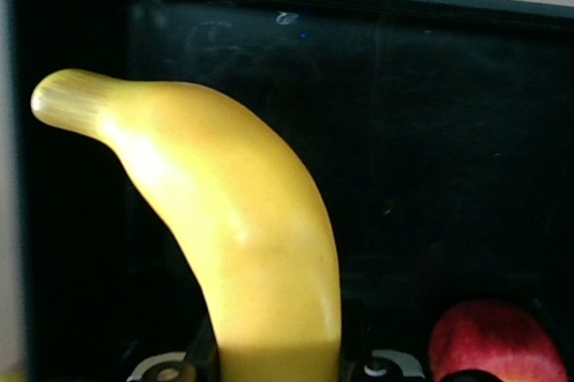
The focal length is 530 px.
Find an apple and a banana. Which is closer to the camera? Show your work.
Apple: at (492, 336), depth ≈ 27.4 cm
Banana: at (230, 188), depth ≈ 12.6 cm
Compare the depths: 12.6 < 27.4
Answer: banana
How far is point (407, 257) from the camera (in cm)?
31.6
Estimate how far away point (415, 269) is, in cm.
31.8
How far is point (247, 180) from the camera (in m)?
0.13
